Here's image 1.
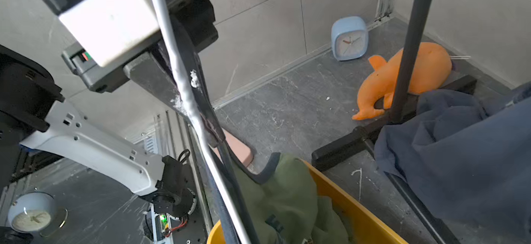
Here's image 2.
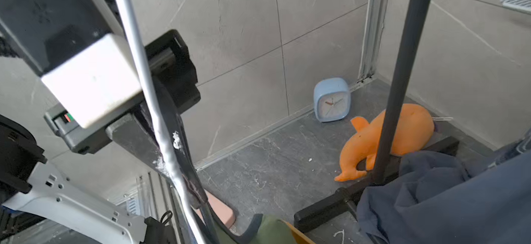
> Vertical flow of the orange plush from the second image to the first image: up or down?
up
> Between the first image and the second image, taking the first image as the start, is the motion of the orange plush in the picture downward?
yes
